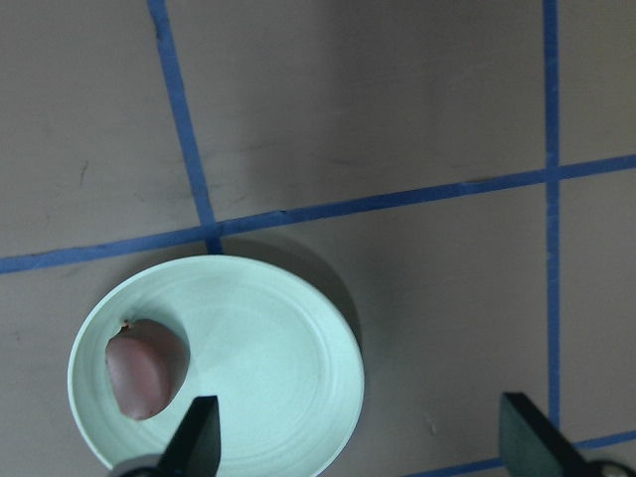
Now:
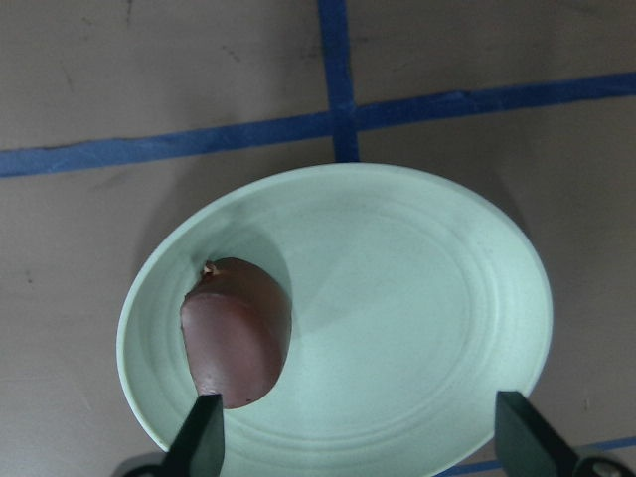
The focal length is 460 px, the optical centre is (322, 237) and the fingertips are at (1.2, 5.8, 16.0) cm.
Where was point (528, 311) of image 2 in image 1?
[348, 349]
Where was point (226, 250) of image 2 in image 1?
[142, 314]
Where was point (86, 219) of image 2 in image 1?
[55, 297]
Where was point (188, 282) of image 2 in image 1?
[114, 334]
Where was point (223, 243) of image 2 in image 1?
[139, 309]
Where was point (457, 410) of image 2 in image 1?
[321, 432]
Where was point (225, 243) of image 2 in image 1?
[141, 309]
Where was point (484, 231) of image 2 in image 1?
[307, 296]
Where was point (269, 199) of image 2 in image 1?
[165, 279]
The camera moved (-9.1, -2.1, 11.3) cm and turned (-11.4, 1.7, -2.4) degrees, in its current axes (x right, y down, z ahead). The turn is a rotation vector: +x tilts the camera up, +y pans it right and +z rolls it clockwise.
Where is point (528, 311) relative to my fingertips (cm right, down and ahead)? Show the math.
Match in image 1: (348, 349)
Lens distortion: small
With the camera's turn undone = (348, 349) rotated by (11.4, -1.7, 2.4) degrees = (331, 256)
Disparity in x = 331 − 528 = -197 px
Pixels from centre = 331 − 322 = 9 px
Depth = (focal length × move right − pixels from centre × move ahead) / disparity = (460 × (-9.1) − 9 × 11.3) / (-197) = (-4186 − 101.7) / (-197) = -4287.7 / (-197) = 21.8 cm
Right of the camera = (x − centre x) × depth / focal length = (528 − 322) × 21.8 / 460 = 9.8 cm
Down from the camera = (y − centre y) × depth / focal length = (311 − 237) × 21.8 / 460 = 3.5 cm
From the fingertips = (right, down, depth) − fingertips = (9.8, 3.5, 21.8) − (1.2, 5.8, 16.0) = (8.6, -2.3, 5.8) cm
Between the fingers? no
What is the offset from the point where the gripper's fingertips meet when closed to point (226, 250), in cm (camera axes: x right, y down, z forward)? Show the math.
Match in image 1: (142, 314)
Lens distortion: small
With the camera's turn undone = (142, 314) rotated by (11.4, -1.7, 2.4) degrees = (127, 214)
Disparity in x = 127 − 226 = -99 px
Pixels from centre = 127 − 322 = -195 px
Depth = (focal length × move right − pixels from centre × move ahead) / disparity = (460 × (-9.1) − (-195) × 11.3) / (-99) = (-4186 − (-2203.5)) / (-99) = -1982.5 / (-99) = 20.0 cm
Right of the camera = (x − centre x) × depth / focal length = (226 − 322) × 20.0 / 460 = -4.2 cm
Down from the camera = (y − centre y) × depth / focal length = (250 − 237) × 20.0 / 460 = 0.6 cm
From the fingertips = (right, down, depth) − fingertips = (-4.2, 0.6, 20.0) − (1.2, 5.8, 16.0) = (-5.4, -5.2, 4.0) cm
Between the fingers? no
